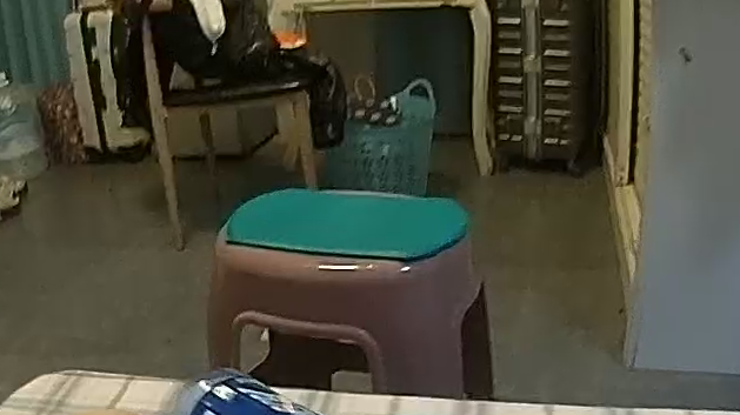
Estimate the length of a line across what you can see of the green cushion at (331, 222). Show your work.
True size ≈ 31.4 cm
Edges: (229, 216), (468, 231)
Size in pixels = √((468 − 229)² + (231 − 216)²) = 239 px
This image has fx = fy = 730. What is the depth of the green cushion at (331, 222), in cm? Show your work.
Distance = focal length × true size / size in pixels = 730 × 31.4 / 239 = 95.9 cm
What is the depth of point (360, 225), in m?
0.894
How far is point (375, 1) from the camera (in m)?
2.251
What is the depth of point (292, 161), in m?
2.649
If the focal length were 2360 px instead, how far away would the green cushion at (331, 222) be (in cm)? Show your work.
Distance = focal length × true size / size in pixels = 2360 × 31.4 / 239 = 310.1 cm
